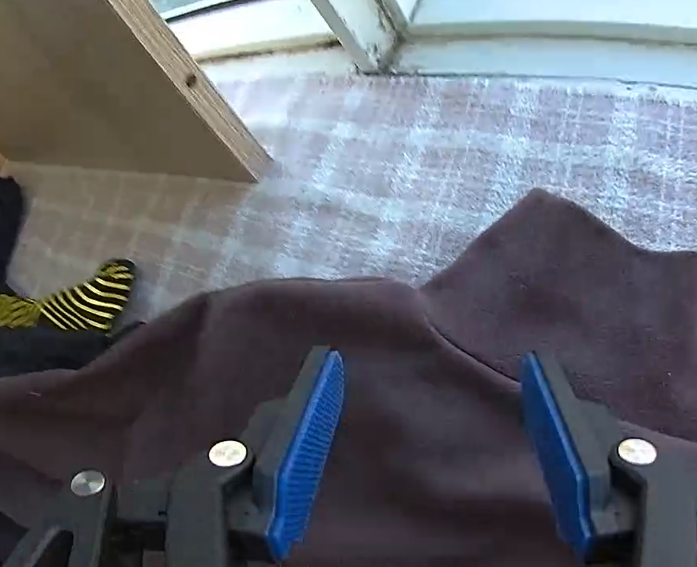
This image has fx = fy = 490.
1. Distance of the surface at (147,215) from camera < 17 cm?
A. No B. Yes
A
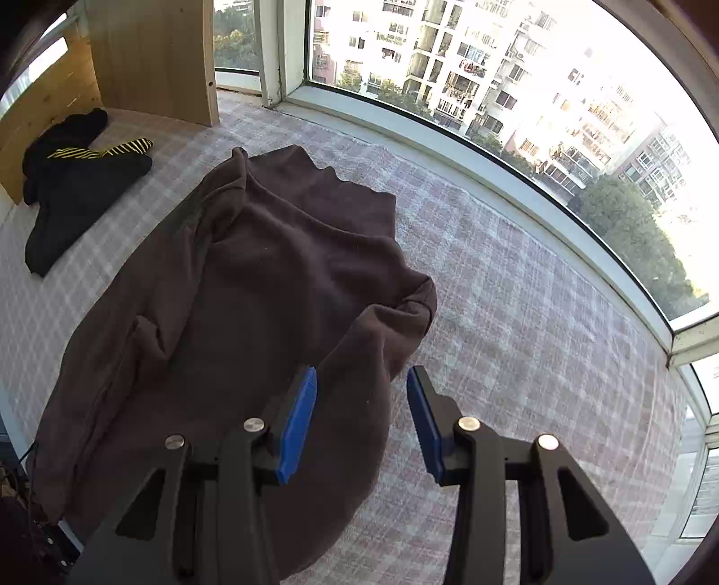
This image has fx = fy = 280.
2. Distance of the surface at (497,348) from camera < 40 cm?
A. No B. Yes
B
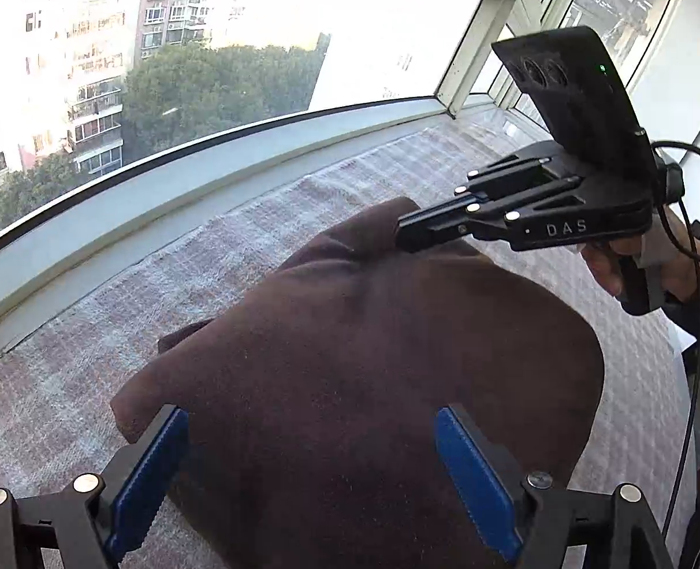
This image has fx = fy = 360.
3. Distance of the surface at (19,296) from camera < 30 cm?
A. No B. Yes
B
